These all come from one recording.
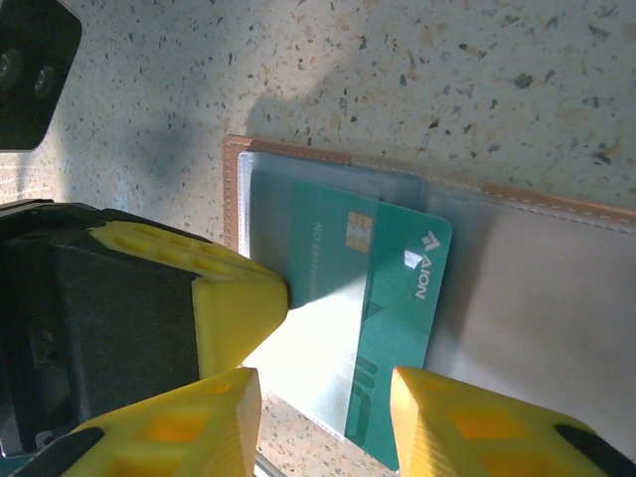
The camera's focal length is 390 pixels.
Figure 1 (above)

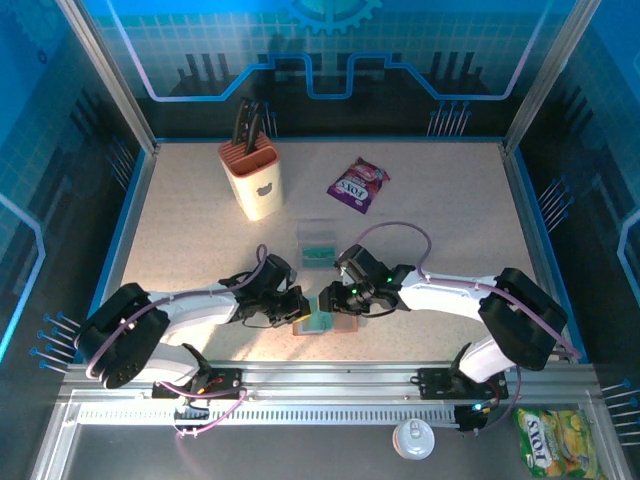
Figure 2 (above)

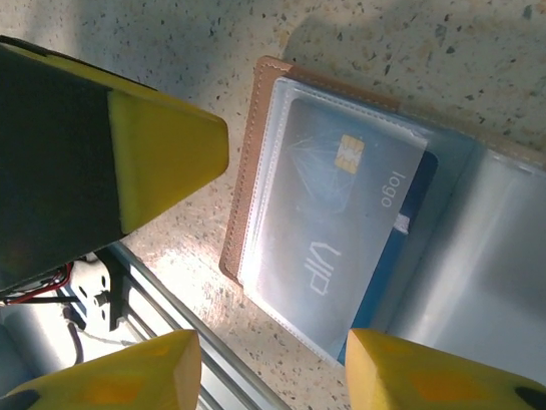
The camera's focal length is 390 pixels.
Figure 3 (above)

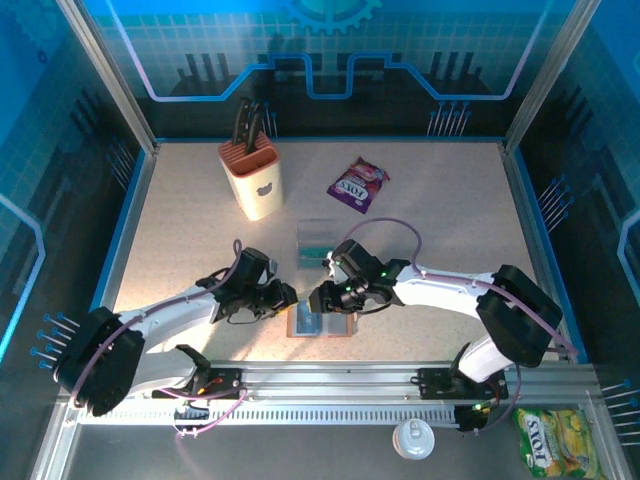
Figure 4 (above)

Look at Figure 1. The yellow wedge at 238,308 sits 11.4 centimetres from the camera.
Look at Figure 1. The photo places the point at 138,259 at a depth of 10.2 centimetres.
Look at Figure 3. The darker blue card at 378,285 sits 12.9 centimetres from the camera.
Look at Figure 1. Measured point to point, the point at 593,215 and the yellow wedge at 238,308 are 9.4 centimetres apart.
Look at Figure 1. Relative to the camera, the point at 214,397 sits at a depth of 7.5 centimetres.
